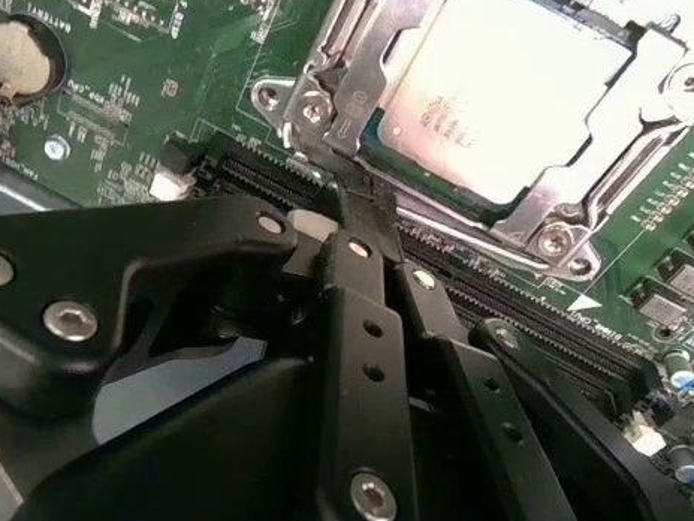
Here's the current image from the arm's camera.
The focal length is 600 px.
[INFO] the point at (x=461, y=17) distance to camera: 0.128 m.
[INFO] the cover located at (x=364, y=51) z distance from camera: 0.136 m.
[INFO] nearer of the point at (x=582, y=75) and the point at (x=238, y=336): The point at (x=238, y=336).
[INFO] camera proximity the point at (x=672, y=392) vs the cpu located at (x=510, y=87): The cpu located at (x=510, y=87).
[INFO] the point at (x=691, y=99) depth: 0.131 m.
